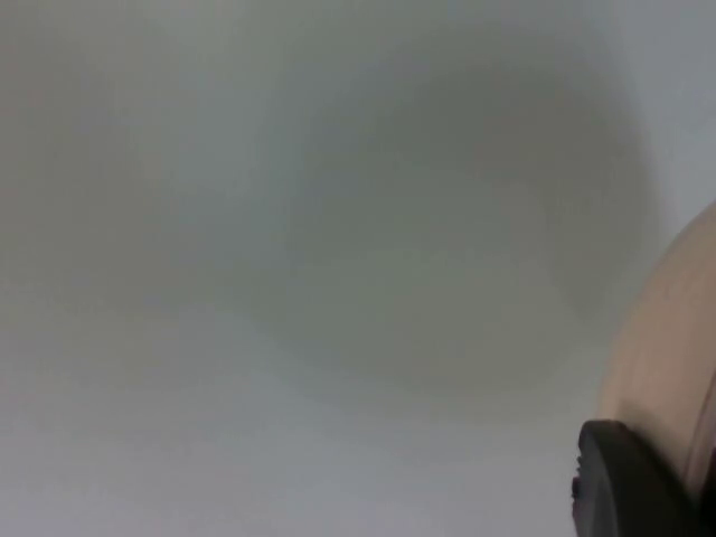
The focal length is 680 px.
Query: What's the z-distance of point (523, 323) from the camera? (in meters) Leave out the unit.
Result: 0.242
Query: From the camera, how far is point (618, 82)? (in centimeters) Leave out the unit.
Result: 24.1
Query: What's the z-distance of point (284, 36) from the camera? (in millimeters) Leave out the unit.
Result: 214
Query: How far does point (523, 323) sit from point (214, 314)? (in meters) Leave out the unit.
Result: 0.107
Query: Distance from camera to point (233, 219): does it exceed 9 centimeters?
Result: yes
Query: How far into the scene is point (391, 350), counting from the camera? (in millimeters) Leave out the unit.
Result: 231
